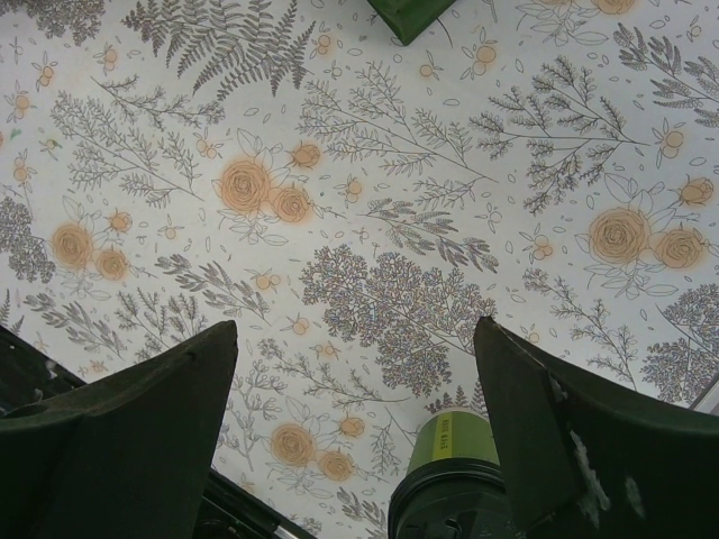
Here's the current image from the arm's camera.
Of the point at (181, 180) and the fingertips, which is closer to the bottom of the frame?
the fingertips
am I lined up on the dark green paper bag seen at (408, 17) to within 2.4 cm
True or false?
false
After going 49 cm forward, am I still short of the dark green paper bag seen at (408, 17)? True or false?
false
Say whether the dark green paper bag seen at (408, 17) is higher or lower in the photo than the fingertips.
higher
